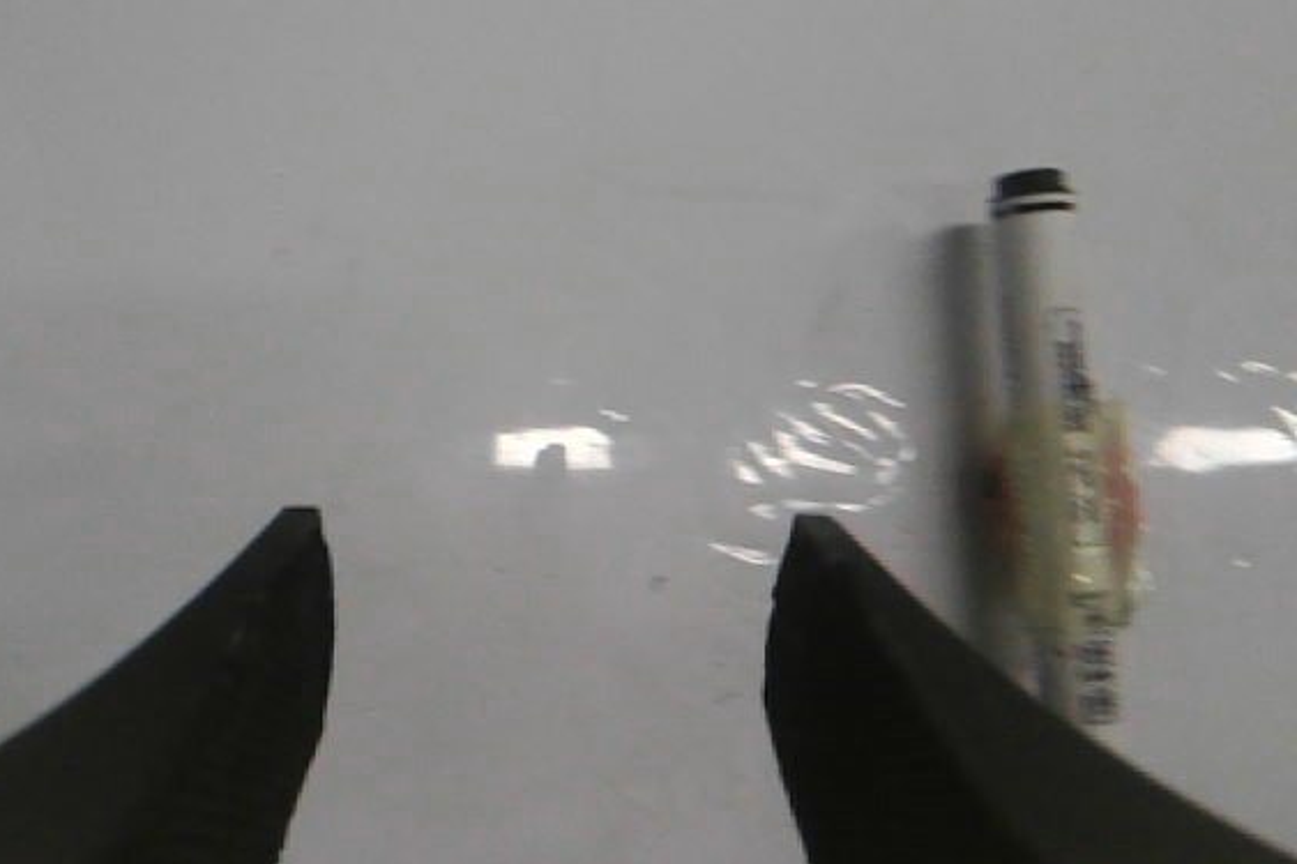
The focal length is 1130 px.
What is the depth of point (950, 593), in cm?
23.0
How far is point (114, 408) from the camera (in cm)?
21.9
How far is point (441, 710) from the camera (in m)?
0.218
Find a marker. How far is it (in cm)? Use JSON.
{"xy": [1070, 572], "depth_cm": 21.2}
